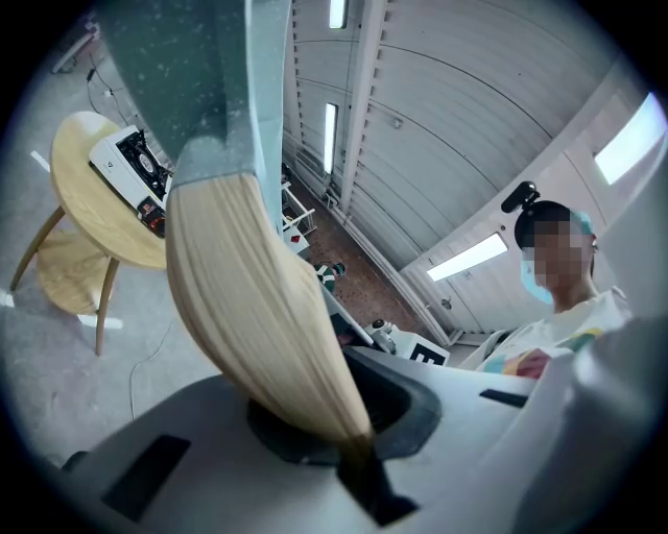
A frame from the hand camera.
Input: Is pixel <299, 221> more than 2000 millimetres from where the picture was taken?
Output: Yes
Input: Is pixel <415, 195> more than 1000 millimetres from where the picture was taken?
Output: Yes
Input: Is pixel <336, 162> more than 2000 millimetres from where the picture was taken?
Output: Yes
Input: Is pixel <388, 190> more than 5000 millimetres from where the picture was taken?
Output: No
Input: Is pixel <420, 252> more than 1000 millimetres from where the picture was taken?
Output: Yes
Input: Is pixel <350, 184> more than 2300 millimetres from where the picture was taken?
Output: Yes
